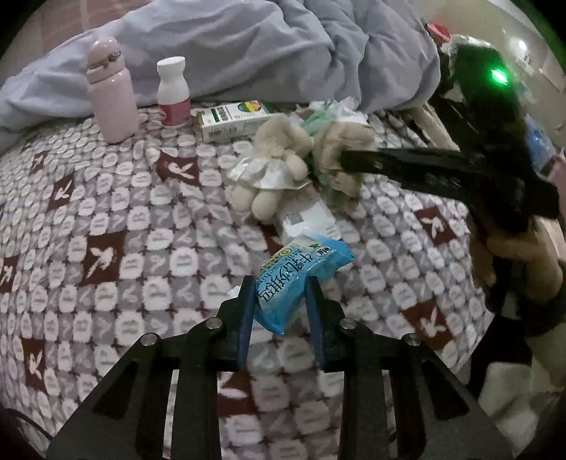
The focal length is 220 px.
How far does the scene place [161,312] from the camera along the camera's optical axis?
0.138 metres

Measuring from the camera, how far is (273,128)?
188mm

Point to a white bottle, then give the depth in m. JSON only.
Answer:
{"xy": [173, 94], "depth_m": 0.226}

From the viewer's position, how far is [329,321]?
0.079 m

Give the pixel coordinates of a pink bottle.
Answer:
[111,92]

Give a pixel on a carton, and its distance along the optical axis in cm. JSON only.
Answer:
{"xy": [234, 119], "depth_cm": 25.2}

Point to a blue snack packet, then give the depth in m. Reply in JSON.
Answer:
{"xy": [301, 272], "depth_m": 0.116}

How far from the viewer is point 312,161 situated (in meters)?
0.193

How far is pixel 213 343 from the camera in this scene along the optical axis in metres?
0.069

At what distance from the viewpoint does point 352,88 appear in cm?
28.3

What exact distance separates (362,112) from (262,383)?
388mm

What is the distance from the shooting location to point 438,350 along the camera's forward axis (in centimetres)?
14.3

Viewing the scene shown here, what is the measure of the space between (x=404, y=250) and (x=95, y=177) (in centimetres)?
37.7

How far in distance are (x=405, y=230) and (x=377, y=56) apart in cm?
29.2

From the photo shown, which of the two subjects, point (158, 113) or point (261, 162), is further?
point (158, 113)

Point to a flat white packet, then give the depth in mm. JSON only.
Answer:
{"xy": [308, 219], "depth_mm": 187}

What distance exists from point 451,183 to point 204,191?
8.32 inches

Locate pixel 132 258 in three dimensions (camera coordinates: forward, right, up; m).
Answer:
(0.158, -0.128, -0.023)

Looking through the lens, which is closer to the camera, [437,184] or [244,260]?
[437,184]

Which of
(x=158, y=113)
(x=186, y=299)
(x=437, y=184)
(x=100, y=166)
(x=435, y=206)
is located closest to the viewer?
(x=437, y=184)

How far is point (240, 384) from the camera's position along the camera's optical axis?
0.403ft

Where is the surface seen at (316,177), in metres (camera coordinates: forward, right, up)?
(0.198, 0.034, 0.051)

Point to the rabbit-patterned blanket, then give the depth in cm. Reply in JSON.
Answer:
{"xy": [106, 255], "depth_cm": 15.4}
